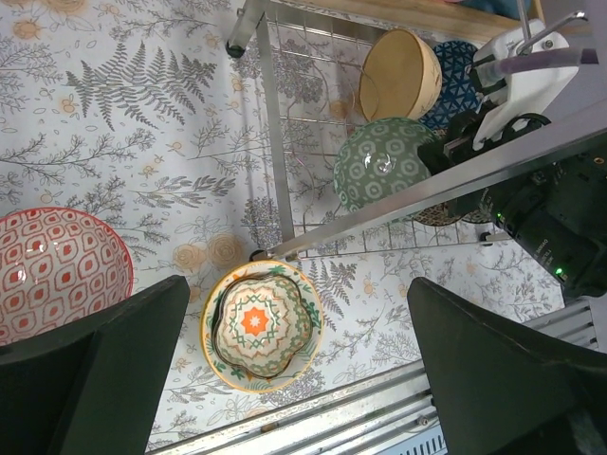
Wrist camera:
From the lens, the red-patterned bowl near (66, 265) is about 33.4 cm away.
The yellow-rimmed bowl near (234, 376) measures 12.2 cm across.
